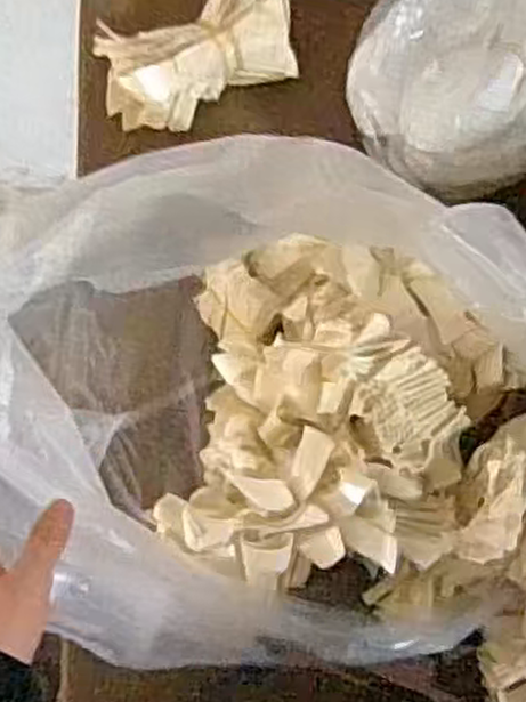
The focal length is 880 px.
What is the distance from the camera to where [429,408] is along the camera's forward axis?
0.652 m

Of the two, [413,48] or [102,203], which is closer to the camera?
[102,203]

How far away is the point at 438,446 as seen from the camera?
663 mm

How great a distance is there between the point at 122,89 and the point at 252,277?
0.193m

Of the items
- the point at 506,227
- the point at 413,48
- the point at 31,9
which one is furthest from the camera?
the point at 31,9

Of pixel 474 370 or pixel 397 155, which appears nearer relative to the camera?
pixel 474 370

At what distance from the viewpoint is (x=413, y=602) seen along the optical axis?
66.4cm

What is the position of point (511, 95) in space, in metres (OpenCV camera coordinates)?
(0.203, -0.205, 0.714)

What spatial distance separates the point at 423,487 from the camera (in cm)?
65.7

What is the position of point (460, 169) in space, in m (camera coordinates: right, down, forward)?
(0.164, -0.148, 0.726)

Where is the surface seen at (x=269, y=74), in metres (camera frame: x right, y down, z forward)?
(0.010, -0.236, 0.794)

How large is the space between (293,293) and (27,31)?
43.5 cm

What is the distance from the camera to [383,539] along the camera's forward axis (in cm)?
63.7

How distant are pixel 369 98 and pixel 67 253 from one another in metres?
0.364

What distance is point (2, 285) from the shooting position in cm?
48.7

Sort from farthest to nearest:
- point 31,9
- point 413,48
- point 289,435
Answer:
1. point 31,9
2. point 413,48
3. point 289,435

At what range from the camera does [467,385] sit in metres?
0.705

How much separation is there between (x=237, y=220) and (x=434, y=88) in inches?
11.76

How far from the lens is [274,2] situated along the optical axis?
0.778m

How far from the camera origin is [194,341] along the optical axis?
77.0cm

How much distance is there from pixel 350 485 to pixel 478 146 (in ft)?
0.978

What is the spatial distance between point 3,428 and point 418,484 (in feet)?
0.948

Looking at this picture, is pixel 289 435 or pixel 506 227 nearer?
pixel 506 227
